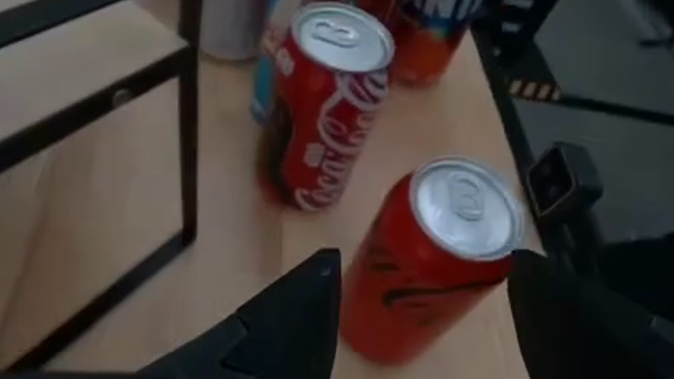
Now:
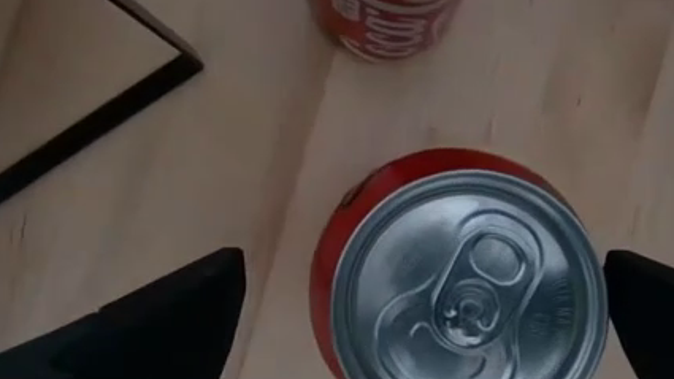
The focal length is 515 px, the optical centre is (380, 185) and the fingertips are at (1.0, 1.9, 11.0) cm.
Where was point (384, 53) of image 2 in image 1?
[321, 198]
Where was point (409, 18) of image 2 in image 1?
[346, 158]
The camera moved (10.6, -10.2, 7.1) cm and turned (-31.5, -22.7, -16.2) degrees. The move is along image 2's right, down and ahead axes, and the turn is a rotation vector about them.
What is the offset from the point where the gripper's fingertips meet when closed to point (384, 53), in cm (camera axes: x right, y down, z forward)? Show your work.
Same point in image 1: (321, 198)
Lens distortion: small
Corrected for the turn = (321, 198) rotated by (31.5, 22.7, 16.2) degrees = (586, -107)
Shift in x = 586 - 384 = 202 px
Pixels from centre = 586 - 380 = 206 px
Depth = (focal length * move right - pixels from centre * move ahead) / shift = (515 * 10.6 - 206 * 7.1) / 202 = (5459 - 1462.6) / 202 = 3996.4 / 202 = 19.8 cm
Right of the camera = (x - centre x) * depth / focal length = (384 - 380) * 19.8 / 515 = 0.2 cm
Down from the camera = (y - centre y) * depth / focal length = (53 - 185) * 19.8 / 515 = -5.1 cm
From the fingertips = (right, down, depth) - fingertips = (0.2, -5.1, 19.8) - (1.0, 1.9, 11.0) = (-0.8, -7.0, 8.8) cm
Between the fingers? no
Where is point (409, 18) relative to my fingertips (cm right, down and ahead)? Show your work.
Same point in image 1: (346, 158)
Lens distortion: small
Corrected for the turn = (346, 158) rotated by (31.5, 22.7, 16.2) degrees = (638, -159)
Shift in x = 638 - 409 = 229 px
Pixels from centre = 638 - 380 = 258 px
Depth = (focal length * move right - pixels from centre * move ahead) / shift = (515 * 10.6 - 258 * 7.1) / 229 = (5459 - 1831.8) / 229 = 3627.2 / 229 = 15.8 cm
Right of the camera = (x - centre x) * depth / focal length = (409 - 380) * 15.8 / 515 = 0.9 cm
Down from the camera = (y - centre y) * depth / focal length = (18 - 185) * 15.8 / 515 = -5.1 cm
From the fingertips = (right, down, depth) - fingertips = (0.9, -5.1, 15.8) - (1.0, 1.9, 11.0) = (-0.1, -7.0, 4.8) cm
Between the fingers? no
